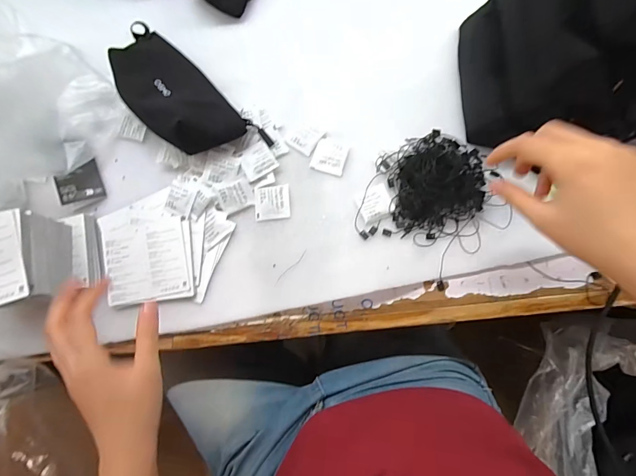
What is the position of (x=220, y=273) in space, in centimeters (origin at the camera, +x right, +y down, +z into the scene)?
(-11.8, 4.3, 43.0)

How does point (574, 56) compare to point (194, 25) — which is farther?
point (194, 25)

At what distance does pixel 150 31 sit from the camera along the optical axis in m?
0.482

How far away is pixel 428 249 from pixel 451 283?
47 millimetres

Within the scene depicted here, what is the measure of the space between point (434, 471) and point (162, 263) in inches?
14.03

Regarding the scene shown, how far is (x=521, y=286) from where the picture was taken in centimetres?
39.9

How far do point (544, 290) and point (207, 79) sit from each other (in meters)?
0.477

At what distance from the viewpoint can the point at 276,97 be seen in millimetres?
463

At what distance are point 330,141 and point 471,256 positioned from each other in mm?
216

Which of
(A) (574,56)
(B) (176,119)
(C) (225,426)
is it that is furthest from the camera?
(C) (225,426)

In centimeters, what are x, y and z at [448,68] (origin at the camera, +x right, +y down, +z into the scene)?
(16.6, -21.6, 45.2)

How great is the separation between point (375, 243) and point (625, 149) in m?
0.229

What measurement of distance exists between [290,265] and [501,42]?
13.37 inches

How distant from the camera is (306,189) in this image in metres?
0.431

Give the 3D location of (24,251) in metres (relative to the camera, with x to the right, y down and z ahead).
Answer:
(-0.310, 0.015, 0.375)

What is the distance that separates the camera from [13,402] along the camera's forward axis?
37.1cm

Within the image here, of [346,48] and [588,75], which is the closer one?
[588,75]

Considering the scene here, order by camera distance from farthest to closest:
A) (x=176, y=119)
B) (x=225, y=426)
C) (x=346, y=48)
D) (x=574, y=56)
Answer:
(x=346, y=48) → (x=225, y=426) → (x=176, y=119) → (x=574, y=56)

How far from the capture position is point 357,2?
1.645 feet

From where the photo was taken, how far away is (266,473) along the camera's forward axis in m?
0.404

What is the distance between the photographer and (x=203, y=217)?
1.433ft

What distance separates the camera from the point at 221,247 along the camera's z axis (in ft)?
1.429

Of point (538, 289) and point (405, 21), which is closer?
point (538, 289)
